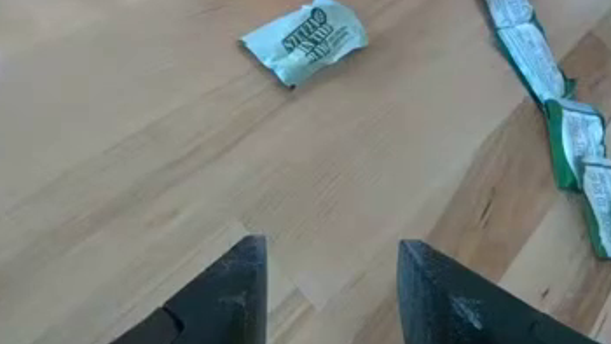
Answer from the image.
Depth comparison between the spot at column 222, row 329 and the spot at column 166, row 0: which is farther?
the spot at column 166, row 0
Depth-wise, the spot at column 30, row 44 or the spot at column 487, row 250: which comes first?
the spot at column 30, row 44
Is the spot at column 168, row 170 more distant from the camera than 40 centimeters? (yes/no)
no
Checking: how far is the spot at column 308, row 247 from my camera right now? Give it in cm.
~20.2 centimeters
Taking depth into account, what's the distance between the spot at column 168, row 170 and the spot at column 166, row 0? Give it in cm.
~7.6 centimeters
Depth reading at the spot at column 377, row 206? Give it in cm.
~22.3 centimeters
